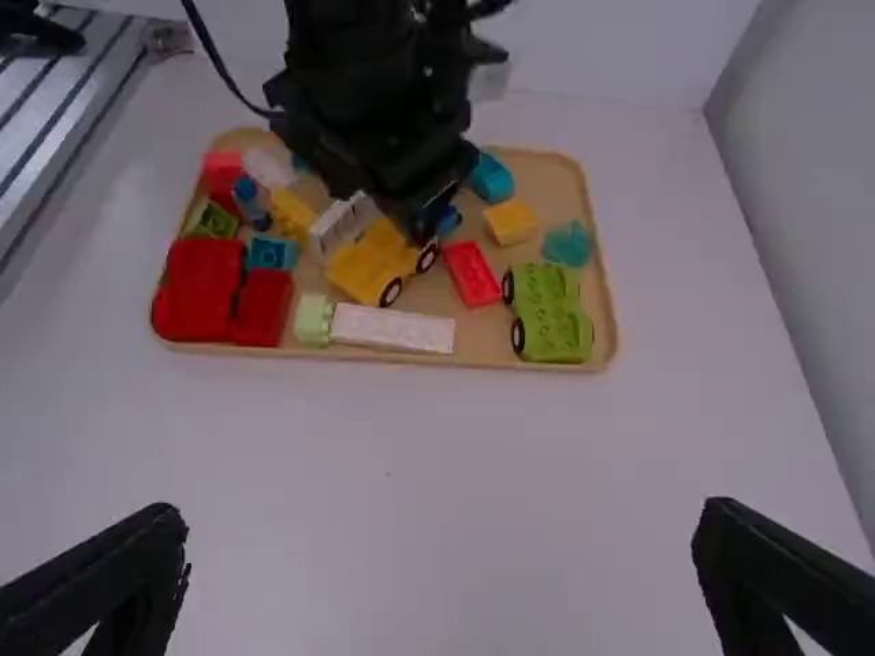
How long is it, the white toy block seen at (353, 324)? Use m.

0.094m

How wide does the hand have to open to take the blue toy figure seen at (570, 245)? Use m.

0.045m

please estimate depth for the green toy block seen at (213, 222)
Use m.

0.459m

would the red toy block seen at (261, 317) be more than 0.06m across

nope

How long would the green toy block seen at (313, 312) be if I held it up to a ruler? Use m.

0.040m

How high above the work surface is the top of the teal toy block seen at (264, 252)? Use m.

0.032m

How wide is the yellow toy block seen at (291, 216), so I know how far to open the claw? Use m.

0.031m

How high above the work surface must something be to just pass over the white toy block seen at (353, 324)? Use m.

0.017m

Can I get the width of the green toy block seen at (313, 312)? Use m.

0.026m

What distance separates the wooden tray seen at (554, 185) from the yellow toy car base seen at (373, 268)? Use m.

0.231m

